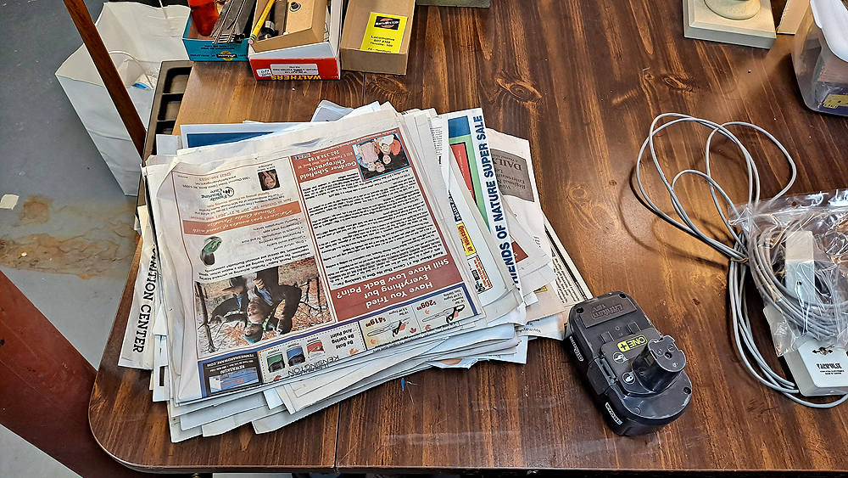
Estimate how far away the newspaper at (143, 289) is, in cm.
58.5
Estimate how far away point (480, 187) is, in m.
0.680
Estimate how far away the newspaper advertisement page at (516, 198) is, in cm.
70.1
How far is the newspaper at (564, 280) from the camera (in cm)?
61.0
